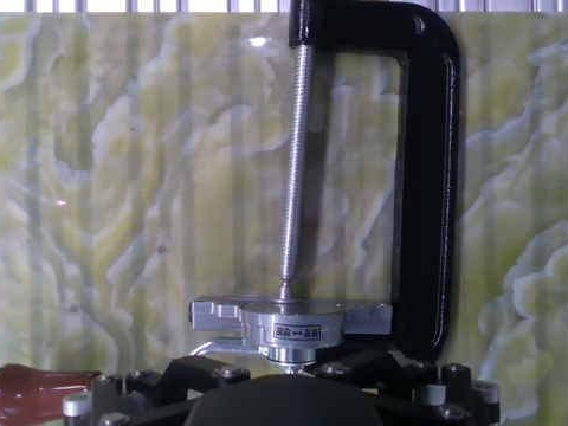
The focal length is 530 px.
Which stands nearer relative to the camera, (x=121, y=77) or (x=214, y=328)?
(x=214, y=328)

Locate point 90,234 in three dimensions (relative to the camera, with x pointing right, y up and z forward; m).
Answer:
(-0.152, -0.017, 0.425)

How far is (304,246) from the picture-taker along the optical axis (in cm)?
42.3

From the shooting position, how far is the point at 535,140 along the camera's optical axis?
0.423m

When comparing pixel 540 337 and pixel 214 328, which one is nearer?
pixel 214 328

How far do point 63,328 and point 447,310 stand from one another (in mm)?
299

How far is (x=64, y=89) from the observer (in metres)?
0.424

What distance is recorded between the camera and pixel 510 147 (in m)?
0.423

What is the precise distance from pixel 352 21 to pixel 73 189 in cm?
25.2

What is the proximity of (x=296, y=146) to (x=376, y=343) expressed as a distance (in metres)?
0.160

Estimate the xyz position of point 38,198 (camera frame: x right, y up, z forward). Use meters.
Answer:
(-0.193, 0.012, 0.424)

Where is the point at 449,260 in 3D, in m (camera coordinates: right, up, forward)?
(0.127, -0.037, 0.410)

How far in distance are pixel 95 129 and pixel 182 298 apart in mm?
150

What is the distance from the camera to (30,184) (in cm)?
42.4

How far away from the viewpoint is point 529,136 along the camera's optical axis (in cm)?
42.3

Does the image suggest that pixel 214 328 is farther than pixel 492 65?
No

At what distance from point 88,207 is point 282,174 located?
155 mm

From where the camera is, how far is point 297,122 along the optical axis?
0.402 meters

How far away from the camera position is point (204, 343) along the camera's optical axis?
396mm

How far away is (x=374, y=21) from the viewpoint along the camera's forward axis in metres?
0.407

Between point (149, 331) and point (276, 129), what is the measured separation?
7.44 inches
